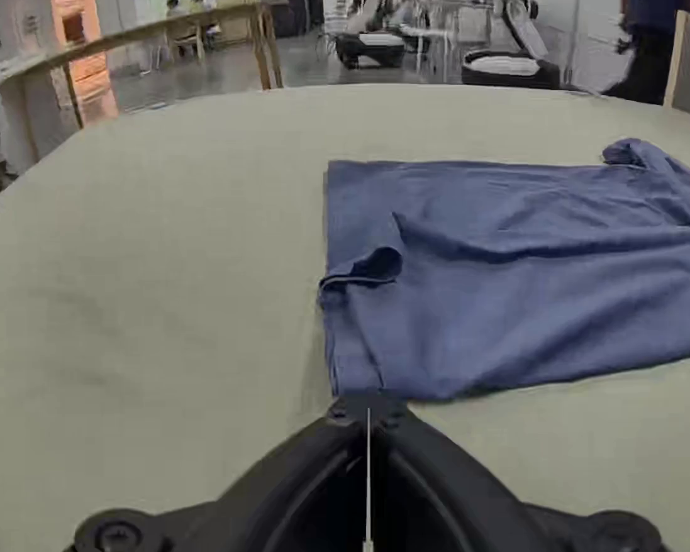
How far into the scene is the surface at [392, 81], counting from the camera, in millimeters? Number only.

2849

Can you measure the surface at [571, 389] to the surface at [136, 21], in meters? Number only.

7.284

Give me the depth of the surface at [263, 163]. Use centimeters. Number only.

49.3

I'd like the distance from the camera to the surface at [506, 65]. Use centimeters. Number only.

194.1

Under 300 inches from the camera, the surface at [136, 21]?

yep

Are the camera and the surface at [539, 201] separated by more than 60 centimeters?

nope

